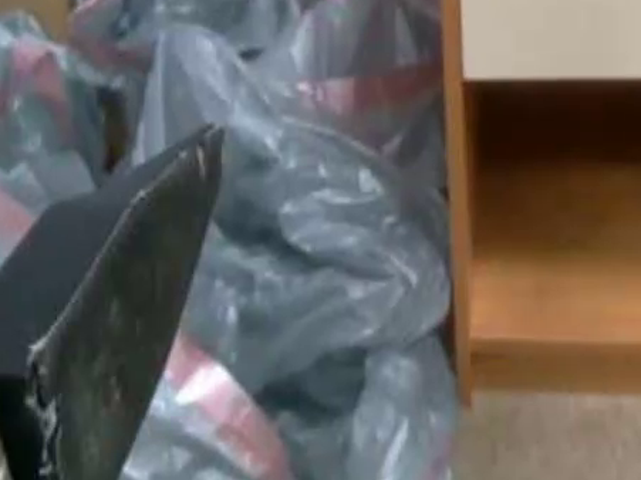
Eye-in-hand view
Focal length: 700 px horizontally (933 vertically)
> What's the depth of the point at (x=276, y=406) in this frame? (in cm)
63.5
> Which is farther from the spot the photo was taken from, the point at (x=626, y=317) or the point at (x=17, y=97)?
point at (x=17, y=97)
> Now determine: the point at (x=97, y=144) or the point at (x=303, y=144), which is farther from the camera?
point at (x=97, y=144)
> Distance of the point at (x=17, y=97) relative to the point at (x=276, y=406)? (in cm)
34.4
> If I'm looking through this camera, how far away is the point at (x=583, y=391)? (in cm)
64.2
